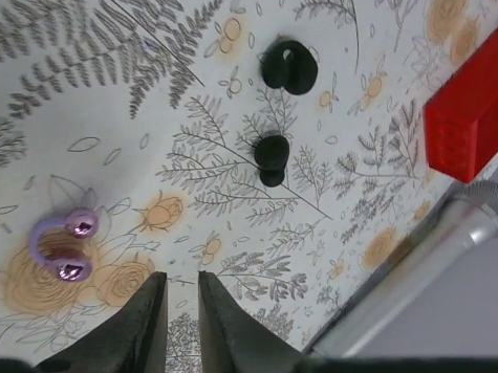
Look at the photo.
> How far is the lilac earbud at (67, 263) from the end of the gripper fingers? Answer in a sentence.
The lilac earbud at (67, 263) is 6.2 cm away.
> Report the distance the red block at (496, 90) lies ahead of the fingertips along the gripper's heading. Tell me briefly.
Looks like 16.6 cm.
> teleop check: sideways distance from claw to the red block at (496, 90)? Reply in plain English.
19.7 cm right to line up with the red block at (496, 90).
